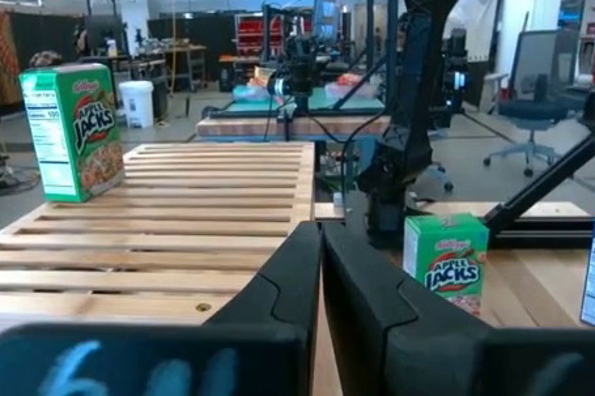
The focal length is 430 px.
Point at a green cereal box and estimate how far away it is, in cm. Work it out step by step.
Pixel: (68, 93)
Edge pixels: (63, 65), (84, 201)
Span in the image = √((84 − 63)² + (201 − 65)²) = 138 px
Physical span ≈ 12.4 cm
Depth = focal length × physical span / span in the image = 430 × 12.4 / 138 = 38.6 cm
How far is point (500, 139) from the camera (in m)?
4.291
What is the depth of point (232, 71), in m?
5.429
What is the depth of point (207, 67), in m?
5.399
